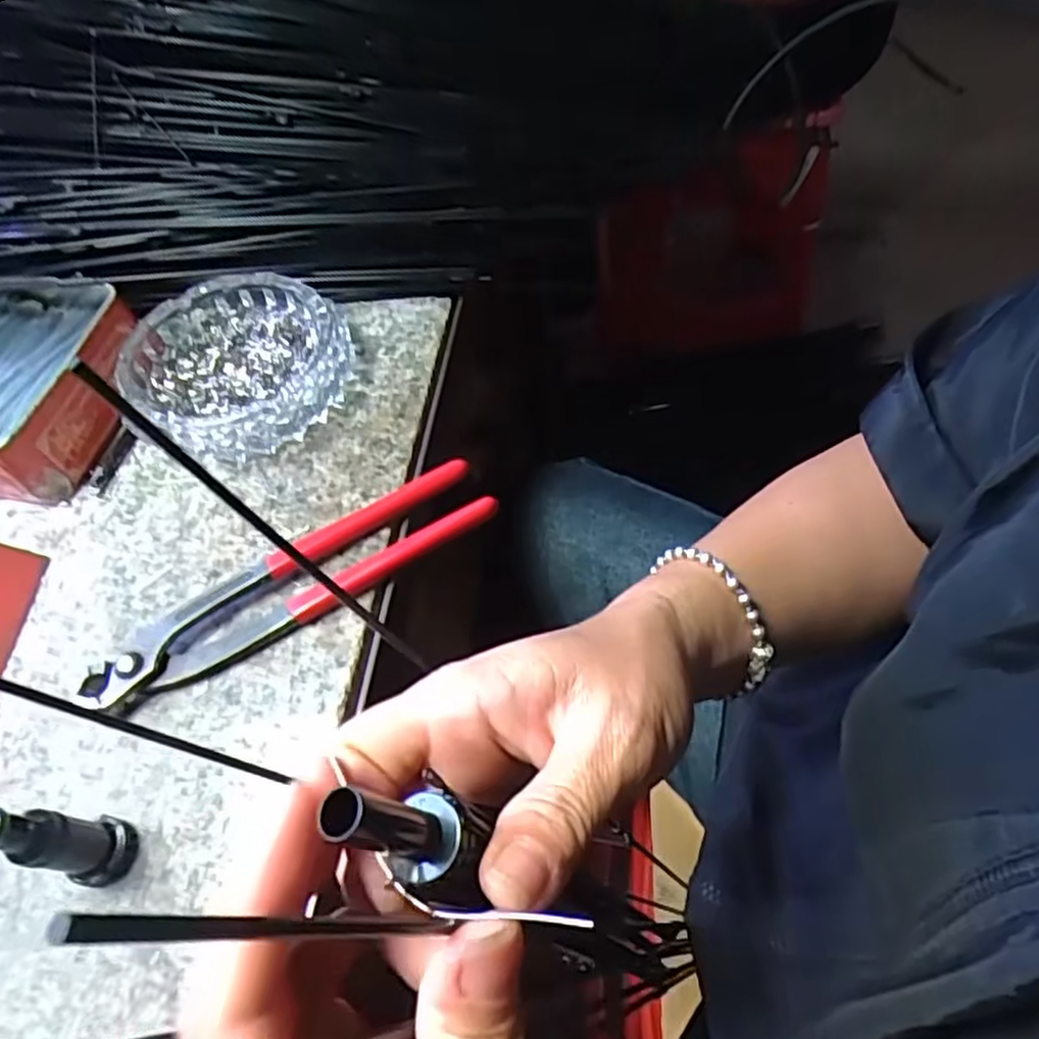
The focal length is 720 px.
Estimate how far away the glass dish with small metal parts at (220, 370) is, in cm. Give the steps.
Edge pixels: (114, 373), (352, 373)
True span across the view ≈ 13.1 cm
Span in pixels = 352 - 114 = 238 px
Distance = focal length * true span / span in pixels = 720 * 13.1 / 238 = 39.6 cm
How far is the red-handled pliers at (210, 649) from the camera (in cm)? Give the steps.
Edge pixels: (95, 708), (485, 497)
True span across the view ≈ 20.7 cm
Span in pixels = sqrt((485 - 95)^2 + (708 - 497)^2) = 443 px
Distance = focal length * true span / span in pixels = 720 * 20.7 / 443 = 33.6 cm
